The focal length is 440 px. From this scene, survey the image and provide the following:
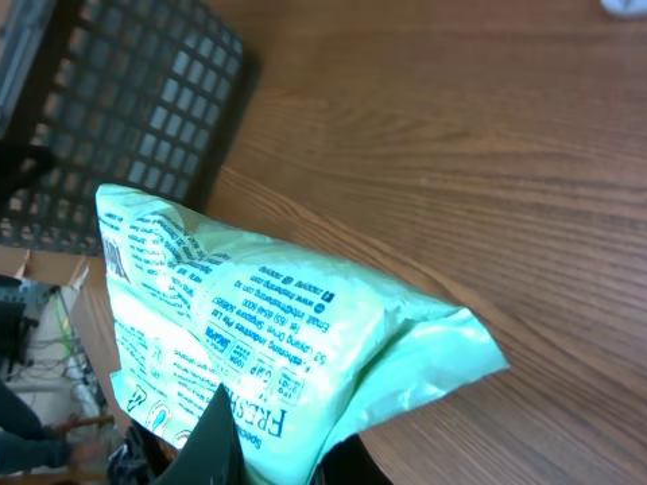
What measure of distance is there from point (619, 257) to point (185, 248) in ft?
0.98

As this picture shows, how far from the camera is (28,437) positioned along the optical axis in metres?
1.70

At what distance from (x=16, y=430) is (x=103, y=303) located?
1415 millimetres

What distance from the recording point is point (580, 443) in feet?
0.93

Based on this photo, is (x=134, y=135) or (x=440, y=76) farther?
(x=134, y=135)

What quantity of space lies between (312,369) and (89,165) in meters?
0.50

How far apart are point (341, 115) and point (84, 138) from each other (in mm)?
291

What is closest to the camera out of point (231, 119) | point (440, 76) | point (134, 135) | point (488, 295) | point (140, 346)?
point (140, 346)

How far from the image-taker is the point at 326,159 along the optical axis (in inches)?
19.32

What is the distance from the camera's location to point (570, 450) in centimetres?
28.5

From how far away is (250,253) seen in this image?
91 millimetres

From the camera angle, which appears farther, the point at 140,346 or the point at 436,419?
the point at 436,419

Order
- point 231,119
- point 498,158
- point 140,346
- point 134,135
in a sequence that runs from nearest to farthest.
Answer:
point 140,346
point 498,158
point 134,135
point 231,119

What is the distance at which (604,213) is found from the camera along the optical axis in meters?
0.31

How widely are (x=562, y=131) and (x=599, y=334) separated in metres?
0.15

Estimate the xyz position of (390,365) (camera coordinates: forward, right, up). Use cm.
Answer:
(7.6, 1.1, -2.1)

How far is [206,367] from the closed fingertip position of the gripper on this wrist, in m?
0.02

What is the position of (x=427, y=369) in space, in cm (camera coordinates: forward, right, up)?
(7.7, 1.8, -2.2)

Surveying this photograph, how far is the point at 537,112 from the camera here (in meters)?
0.35

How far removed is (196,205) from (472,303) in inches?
16.24

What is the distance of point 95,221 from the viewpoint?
1.672 ft

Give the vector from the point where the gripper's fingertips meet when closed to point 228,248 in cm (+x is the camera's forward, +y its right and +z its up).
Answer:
(0.0, -1.2, 3.3)

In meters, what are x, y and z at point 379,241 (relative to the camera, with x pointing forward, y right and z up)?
(0.417, 0.051, 0.001)

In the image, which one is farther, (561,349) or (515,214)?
(515,214)

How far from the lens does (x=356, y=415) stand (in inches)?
2.84

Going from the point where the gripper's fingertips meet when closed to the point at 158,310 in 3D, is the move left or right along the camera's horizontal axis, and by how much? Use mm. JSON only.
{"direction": "left", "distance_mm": 30}

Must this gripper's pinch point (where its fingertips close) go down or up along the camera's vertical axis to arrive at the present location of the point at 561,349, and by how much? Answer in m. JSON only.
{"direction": "down", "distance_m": 0.036}
